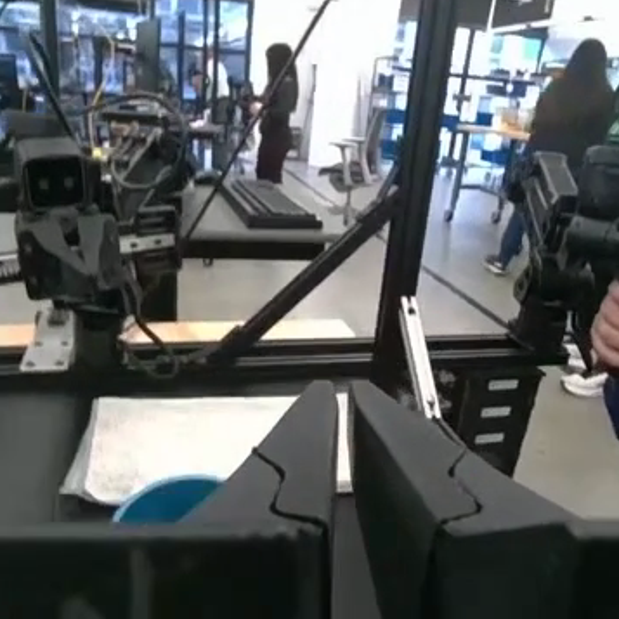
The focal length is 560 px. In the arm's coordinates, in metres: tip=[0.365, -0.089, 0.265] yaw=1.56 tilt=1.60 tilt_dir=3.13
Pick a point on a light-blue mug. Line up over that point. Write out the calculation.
Light-blue mug: pixel (165, 500)
Where the gripper would land: below the image
Offset right in the image ≈ -0.071 m
Offset up in the image ≈ 0.182 m
Image right, in the arm's axes = (cos(yaw), sin(yaw)) = (cos(1.56), sin(1.56)) = (0.011, 1.000)
Image up, in the arm's axes = (-sin(yaw), cos(yaw)) = (-1.000, 0.011)
Move = offset right * image right + offset up * image up = -0.071 * (0.011, 1.000) + 0.182 * (-1.000, 0.011) = (-0.183, -0.069) m
Goal = tip + move = (0.365, -0.089) + (-0.183, -0.069) = (0.182, -0.158) m
Distance to move = sqrt((-0.183)^2 + (-0.069)^2) = 0.196 m
Lined up to begin with (within 0.02 m)? 0.196 >= 0.02, so no
